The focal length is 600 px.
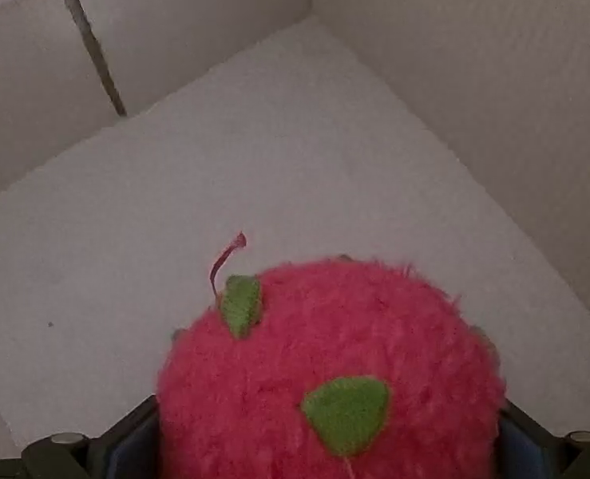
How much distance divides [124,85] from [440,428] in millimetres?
170

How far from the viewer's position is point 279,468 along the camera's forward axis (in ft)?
0.33

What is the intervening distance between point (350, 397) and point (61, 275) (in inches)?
5.53

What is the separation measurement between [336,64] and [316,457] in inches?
6.97

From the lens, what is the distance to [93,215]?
0.22m

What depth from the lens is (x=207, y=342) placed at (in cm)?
12.3

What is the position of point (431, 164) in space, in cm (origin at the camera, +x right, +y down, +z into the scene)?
(5.1, -2.8, 21.8)

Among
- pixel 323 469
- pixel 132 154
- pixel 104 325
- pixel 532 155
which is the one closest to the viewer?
pixel 323 469

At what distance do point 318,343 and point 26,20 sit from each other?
0.14m

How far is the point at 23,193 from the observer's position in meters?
0.22

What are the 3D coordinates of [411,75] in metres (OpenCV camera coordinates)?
(0.043, -0.061, 0.215)

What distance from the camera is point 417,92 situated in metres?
0.22

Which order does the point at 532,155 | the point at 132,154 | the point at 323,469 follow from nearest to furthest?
the point at 323,469, the point at 532,155, the point at 132,154

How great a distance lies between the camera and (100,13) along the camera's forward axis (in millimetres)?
179

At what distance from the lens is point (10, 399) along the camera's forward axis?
188mm

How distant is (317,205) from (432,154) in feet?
0.16

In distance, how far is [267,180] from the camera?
219 millimetres

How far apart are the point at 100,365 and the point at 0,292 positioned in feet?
0.17

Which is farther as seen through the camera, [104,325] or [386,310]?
[104,325]

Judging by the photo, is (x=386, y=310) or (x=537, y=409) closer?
(x=386, y=310)

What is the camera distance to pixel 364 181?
0.22m

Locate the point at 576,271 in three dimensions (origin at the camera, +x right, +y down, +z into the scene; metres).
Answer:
(0.095, 0.010, 0.186)
